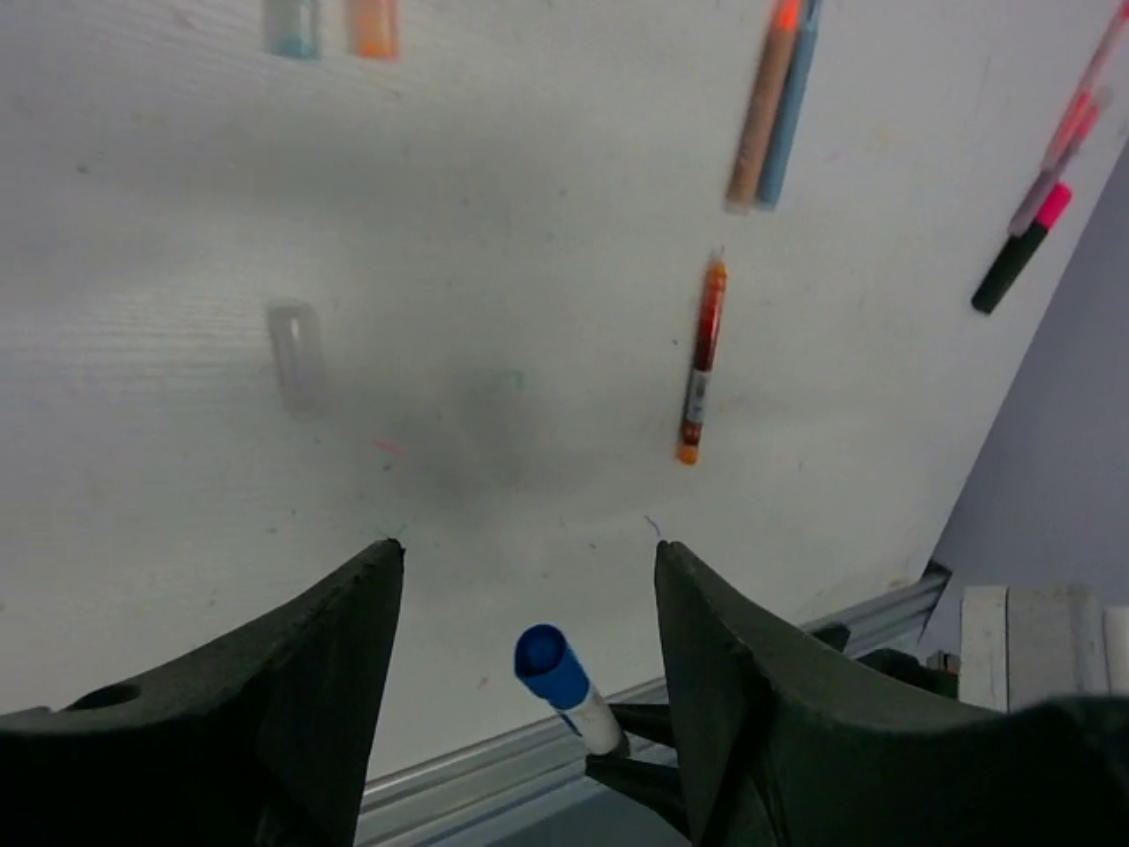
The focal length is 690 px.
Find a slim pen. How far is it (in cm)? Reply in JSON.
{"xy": [715, 272], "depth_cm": 34.6}
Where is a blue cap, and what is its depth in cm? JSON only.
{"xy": [547, 662], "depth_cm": 19.0}
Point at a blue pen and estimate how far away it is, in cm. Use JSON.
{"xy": [770, 186], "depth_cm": 33.7}
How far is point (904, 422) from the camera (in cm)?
54.8
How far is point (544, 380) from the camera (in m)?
0.316
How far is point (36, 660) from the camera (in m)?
0.237
